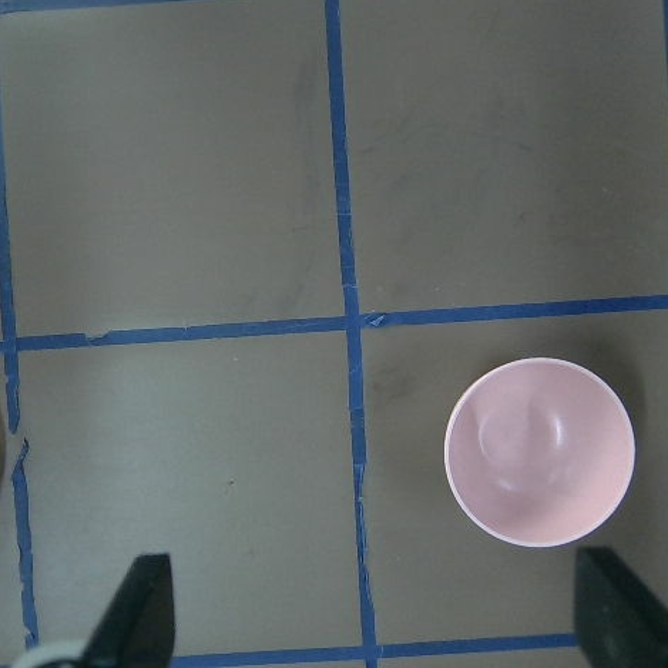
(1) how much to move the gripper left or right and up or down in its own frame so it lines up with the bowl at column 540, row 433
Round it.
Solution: Right 14 centimeters and down 5 centimeters.
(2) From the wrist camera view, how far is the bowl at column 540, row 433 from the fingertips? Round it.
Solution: 33 centimeters.
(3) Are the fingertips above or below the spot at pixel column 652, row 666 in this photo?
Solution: Above.
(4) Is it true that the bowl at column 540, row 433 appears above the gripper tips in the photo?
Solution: Yes.
